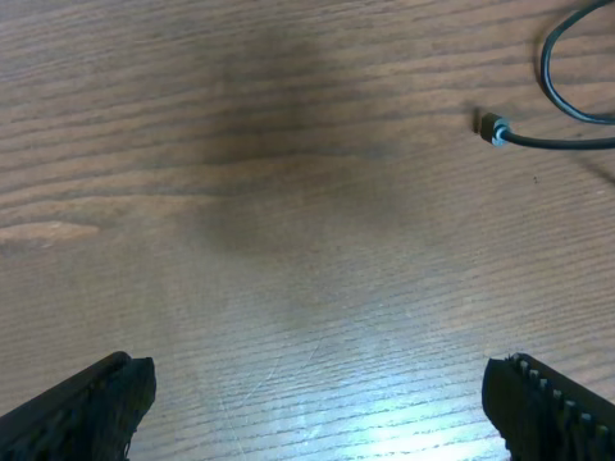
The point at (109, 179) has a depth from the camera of 25.0 centimetres.
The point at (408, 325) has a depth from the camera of 23.6 centimetres.
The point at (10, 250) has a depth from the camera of 24.8 centimetres.
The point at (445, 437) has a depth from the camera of 22.9 centimetres.
